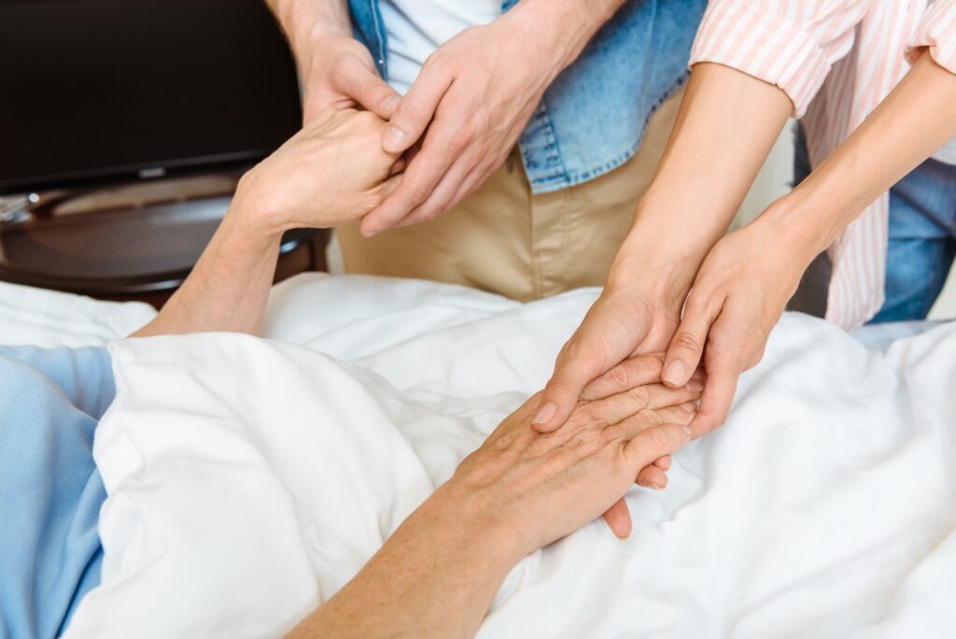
What's the depth of the khaki trousers in this frame?
Answer: Looks like 133.7 centimeters.
What distance is pixel (822,11) from the camera at?
Answer: Approximately 104.4 centimeters.
What is the depth value of pixel (717,36)?
Answer: Somewhere near 106.2 centimeters.
